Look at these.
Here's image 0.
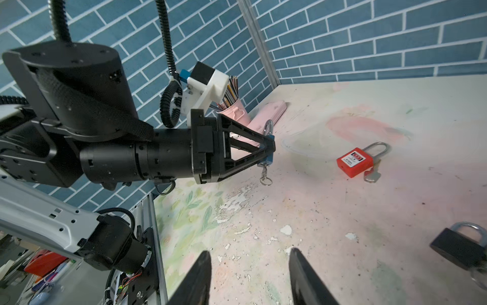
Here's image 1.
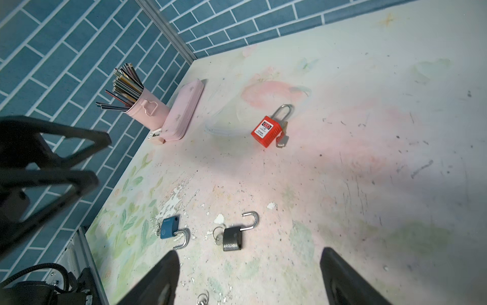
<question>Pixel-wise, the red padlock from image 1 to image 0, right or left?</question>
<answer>right</answer>
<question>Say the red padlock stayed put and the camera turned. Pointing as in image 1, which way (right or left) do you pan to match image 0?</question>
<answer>left</answer>
